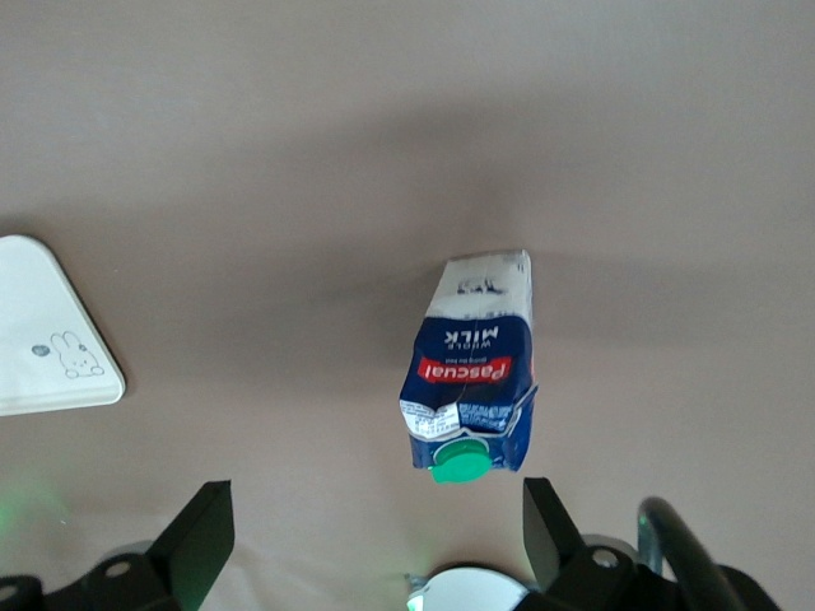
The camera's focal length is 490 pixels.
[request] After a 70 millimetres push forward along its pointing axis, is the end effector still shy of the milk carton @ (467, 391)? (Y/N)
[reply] Y
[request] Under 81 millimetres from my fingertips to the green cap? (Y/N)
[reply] N
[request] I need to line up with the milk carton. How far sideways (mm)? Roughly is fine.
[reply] Estimate: 44 millimetres right.
